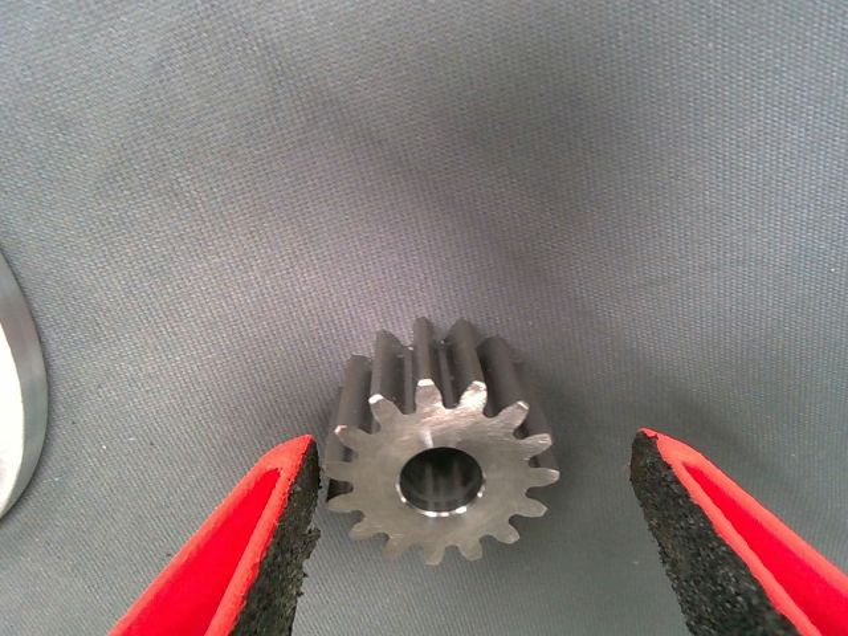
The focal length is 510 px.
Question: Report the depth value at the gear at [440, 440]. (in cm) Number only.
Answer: 8.4

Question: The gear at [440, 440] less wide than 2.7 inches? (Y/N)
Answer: Y

